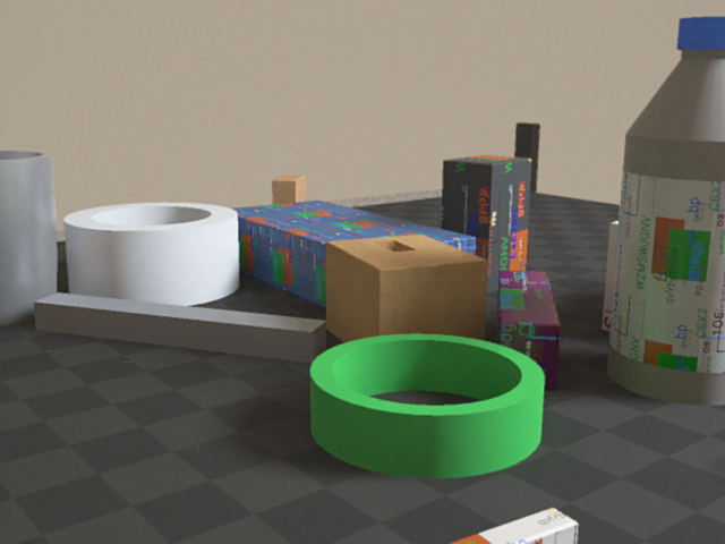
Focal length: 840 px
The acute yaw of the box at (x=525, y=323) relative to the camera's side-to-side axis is 81°.
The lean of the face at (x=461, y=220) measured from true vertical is 0°.
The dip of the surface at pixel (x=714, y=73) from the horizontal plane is 58°.
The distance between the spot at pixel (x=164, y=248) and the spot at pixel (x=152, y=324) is 7 cm.
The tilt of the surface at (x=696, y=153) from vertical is 0°.
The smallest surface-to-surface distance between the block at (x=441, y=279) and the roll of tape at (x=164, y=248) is 9 cm.
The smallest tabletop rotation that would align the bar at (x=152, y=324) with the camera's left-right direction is 18°.
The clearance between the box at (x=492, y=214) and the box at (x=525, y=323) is 6 cm.
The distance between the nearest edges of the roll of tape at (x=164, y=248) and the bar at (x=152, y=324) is 3 cm.
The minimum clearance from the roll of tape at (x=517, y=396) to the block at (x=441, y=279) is 2 cm.
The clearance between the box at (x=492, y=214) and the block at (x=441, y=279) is 7 cm.
